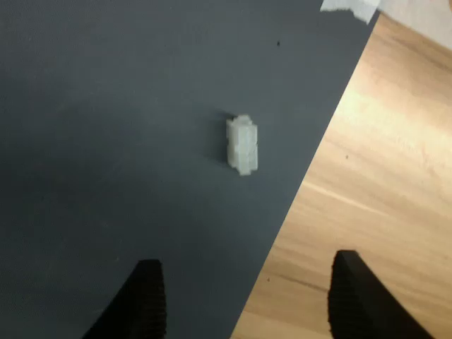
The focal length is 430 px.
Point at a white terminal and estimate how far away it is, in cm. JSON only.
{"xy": [241, 128], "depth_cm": 21.8}
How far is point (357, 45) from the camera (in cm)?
24.4
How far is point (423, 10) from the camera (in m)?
0.248
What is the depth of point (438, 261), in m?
0.293
